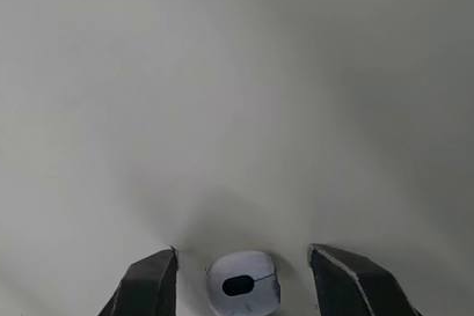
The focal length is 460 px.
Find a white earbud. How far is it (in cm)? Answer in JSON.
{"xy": [241, 291], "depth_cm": 10.3}
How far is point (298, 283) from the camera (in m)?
0.106
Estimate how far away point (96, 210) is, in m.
0.108
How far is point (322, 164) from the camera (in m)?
0.095
